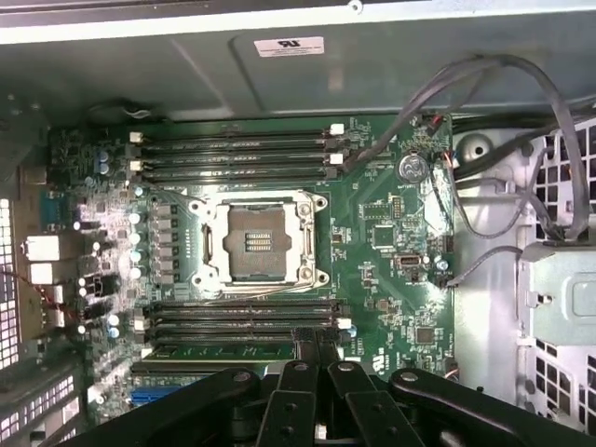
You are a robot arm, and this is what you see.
> Tell me the distance between the camera and the spot at pixel column 295, row 414.
Options: 51 mm | 79 mm | 32 mm | 21 mm
79 mm
> Judging from the image, how far is the spot at pixel column 547, row 214 from the spot at pixel column 440, row 388?
Options: 813 mm | 217 mm | 420 mm
217 mm
> Give an estimate of the distance between the spot at pixel column 295, row 414 and the spot at pixel column 247, row 222.
Options: 205 mm | 101 mm
205 mm
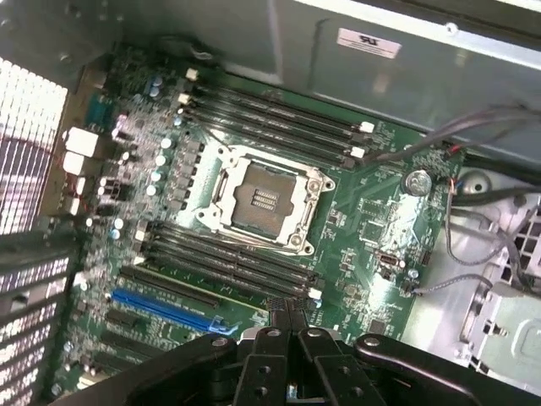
> Tell me the distance between the camera and the spot at pixel column 33, row 195.
Options: 141 mm | 80 mm | 249 mm | 45 mm
249 mm
> Judging from the image, how far is the spot at pixel column 33, row 195 from the spot at pixel column 521, row 157?
Options: 611 mm | 378 mm
378 mm
> Give an estimate of the distance between the spot at pixel column 62, row 171 and the spot at pixel column 512, row 68.
Options: 523 mm | 306 mm
306 mm
